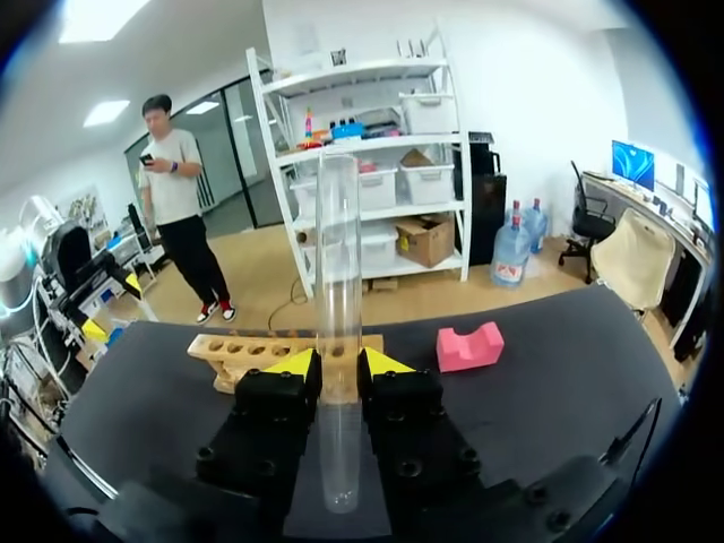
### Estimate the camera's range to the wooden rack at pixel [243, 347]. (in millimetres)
241 millimetres

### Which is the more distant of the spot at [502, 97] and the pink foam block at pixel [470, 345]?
The spot at [502, 97]

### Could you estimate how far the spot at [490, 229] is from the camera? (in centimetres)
151.9 centimetres

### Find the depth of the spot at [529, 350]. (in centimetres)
24.4 centimetres

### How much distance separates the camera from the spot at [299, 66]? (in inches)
40.4 inches

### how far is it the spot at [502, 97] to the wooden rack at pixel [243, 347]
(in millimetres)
2202 millimetres

